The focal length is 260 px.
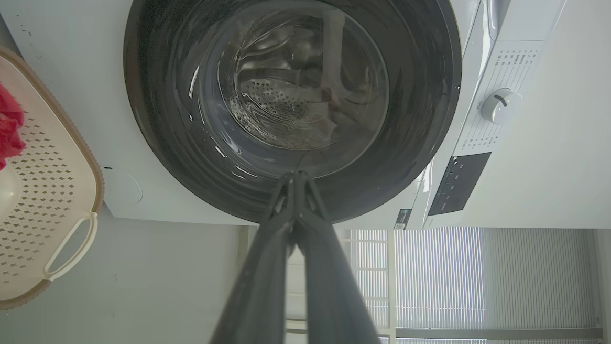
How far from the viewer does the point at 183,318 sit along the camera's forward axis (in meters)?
1.048

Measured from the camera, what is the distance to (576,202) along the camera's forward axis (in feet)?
1.949

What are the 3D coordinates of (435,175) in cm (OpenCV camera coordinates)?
(25.4, 0.7, 51.1)

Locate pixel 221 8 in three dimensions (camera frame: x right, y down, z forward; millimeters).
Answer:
(-117, -227, 346)

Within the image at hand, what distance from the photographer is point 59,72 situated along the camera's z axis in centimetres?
40.1

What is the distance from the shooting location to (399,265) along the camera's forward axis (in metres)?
1.901

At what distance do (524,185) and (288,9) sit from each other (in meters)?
0.602

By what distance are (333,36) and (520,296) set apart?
209.0 cm

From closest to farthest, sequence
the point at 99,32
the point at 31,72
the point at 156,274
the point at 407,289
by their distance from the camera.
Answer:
the point at 31,72, the point at 99,32, the point at 156,274, the point at 407,289

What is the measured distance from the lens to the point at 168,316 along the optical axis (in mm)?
945

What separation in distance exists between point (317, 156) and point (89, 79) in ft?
1.374

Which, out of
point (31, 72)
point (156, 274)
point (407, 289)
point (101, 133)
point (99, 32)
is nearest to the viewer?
point (31, 72)

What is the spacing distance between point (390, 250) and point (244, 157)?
5.634ft

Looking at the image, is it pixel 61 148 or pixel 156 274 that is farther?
pixel 156 274

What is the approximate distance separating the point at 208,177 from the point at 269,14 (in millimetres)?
294

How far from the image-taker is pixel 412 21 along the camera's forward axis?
319 mm

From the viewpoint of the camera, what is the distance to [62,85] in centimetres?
41.6

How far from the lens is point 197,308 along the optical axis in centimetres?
117.2

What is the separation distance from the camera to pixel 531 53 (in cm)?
38.1

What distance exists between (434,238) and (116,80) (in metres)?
1.952

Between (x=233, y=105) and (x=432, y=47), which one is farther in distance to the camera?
(x=233, y=105)

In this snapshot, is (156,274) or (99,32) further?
(156,274)

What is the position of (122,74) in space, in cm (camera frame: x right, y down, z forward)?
(-29.8, -15.8, 40.1)
